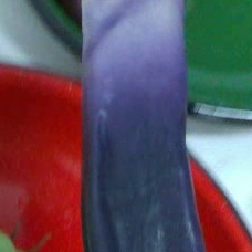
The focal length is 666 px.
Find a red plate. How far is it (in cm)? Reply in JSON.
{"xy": [6, 135], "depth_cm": 28.4}
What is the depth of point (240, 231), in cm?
25.9
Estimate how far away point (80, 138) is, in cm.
28.2
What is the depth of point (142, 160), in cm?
17.5
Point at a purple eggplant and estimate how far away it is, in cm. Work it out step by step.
Location: (139, 211)
Edge pixels: (84, 184), (189, 174)
Span in pixels = √((189 - 84)² + (184 - 174)²) = 105 px
Actual span ≈ 2.7 cm
Distance from the camera = focal length × actual span / span in pixels = 666 × 2.7 / 105 = 17.1 cm
